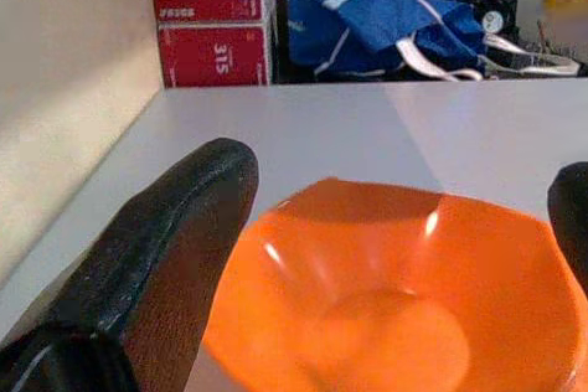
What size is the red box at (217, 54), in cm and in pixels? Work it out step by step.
Actual size ≈ 15.5 cm
Edge pixels: (162, 56), (268, 53)
Size in pixels = √((268 − 162)² + (56 − 53)²) = 106 px
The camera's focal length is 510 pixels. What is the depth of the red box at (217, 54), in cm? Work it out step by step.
Distance from the camera = focal length × actual size / size in pixels = 510 × 15.5 / 106 = 74.6 cm
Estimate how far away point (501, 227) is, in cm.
31.2
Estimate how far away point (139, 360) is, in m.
0.060
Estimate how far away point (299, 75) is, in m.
0.864
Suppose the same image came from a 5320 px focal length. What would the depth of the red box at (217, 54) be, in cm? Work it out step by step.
Distance from the camera = focal length × actual size / size in pixels = 5320 × 15.5 / 106 = 777.9 cm
